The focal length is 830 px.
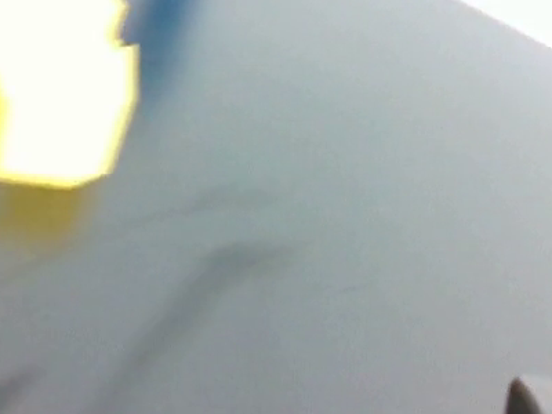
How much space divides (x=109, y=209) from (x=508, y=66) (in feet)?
1.035

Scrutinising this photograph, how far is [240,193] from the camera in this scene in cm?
34.5

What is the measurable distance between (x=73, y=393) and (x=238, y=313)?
0.071 m

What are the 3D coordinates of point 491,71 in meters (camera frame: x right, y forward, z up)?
(0.130, 0.517, 0.083)

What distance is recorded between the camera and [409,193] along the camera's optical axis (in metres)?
0.393

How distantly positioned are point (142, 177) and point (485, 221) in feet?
0.552

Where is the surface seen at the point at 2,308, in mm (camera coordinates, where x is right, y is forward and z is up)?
(-86, 257, -32)

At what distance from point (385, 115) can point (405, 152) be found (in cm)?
2.8

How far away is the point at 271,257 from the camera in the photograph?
1.066 feet

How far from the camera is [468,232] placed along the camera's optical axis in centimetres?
38.9

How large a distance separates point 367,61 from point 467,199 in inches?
4.18

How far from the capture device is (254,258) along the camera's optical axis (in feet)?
1.051

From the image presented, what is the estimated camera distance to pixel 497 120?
0.476 m

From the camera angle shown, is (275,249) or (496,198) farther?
(496,198)

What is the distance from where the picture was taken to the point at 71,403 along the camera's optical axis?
244 millimetres

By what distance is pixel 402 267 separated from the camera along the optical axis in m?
0.352

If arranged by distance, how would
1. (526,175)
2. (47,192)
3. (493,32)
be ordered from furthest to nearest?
(493,32)
(526,175)
(47,192)

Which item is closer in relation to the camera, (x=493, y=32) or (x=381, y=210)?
(x=381, y=210)

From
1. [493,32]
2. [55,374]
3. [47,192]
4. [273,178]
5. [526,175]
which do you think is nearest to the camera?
[55,374]

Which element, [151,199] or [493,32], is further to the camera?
[493,32]

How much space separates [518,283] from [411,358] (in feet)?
0.280

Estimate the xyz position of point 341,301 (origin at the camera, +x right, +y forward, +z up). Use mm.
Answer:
(25, 322, -36)

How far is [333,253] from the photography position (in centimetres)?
34.1
